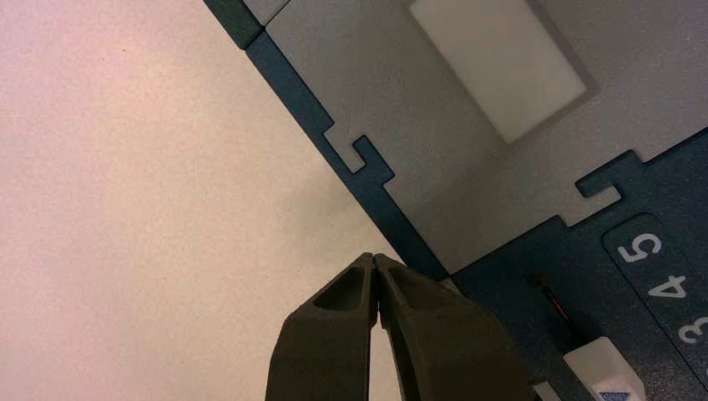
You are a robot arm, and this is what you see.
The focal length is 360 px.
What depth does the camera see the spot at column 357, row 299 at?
0.097 m
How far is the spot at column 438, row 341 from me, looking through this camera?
0.076 m
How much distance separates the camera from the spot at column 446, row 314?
0.085 m
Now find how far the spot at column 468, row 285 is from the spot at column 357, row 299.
0.059 m
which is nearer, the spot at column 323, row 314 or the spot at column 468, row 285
the spot at column 323, row 314
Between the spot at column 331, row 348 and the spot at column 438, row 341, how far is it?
0.023 m
